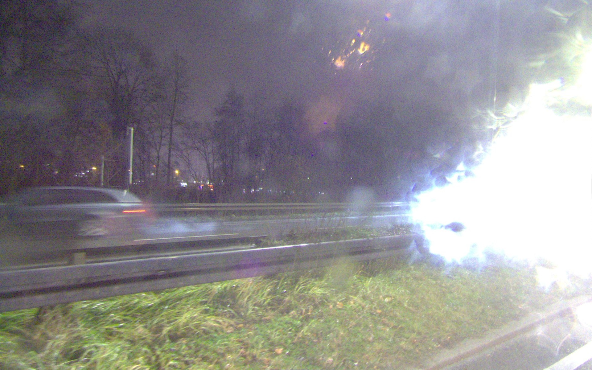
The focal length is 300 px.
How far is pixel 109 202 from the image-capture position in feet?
29.0

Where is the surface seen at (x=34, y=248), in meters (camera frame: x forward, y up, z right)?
(7.93, -1.55, -6.89)

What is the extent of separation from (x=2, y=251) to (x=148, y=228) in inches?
130

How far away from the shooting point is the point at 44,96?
18.8 metres

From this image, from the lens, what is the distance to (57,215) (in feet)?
26.8

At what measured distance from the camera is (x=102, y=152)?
12344 millimetres

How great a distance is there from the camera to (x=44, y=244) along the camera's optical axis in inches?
313

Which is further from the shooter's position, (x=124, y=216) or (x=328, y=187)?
(x=328, y=187)

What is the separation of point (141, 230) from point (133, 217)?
438mm

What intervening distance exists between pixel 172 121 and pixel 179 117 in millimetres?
6408

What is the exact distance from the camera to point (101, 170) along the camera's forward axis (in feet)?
39.8

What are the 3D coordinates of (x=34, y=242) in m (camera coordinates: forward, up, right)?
(7.79, -1.36, -6.77)

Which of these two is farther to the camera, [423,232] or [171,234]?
[171,234]

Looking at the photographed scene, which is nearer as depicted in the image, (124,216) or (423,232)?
(423,232)

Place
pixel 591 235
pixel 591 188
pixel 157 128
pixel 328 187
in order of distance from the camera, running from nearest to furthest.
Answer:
pixel 591 235
pixel 328 187
pixel 157 128
pixel 591 188

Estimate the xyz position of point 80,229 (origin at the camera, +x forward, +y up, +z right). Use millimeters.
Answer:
(8588, -1158, -6149)

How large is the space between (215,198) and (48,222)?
30.3 ft

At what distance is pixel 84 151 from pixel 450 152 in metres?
38.6

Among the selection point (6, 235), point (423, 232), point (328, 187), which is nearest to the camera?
point (423, 232)

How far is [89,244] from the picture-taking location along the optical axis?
8.55 m

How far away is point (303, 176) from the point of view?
836 inches

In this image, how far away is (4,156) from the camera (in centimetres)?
1676

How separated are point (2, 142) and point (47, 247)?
44.5 ft
